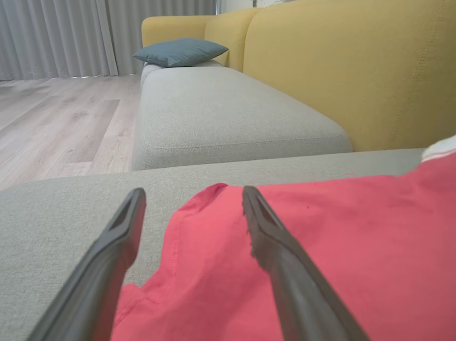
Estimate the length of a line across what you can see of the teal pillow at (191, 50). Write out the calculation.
Physical span ≈ 62.8 cm
Edge pixels: (136, 57), (226, 47)
Apparent span = √((226 − 136)² + (57 − 47)²) = 91 px
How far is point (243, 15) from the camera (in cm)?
149.4
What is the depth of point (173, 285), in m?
0.18
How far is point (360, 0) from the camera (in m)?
0.64
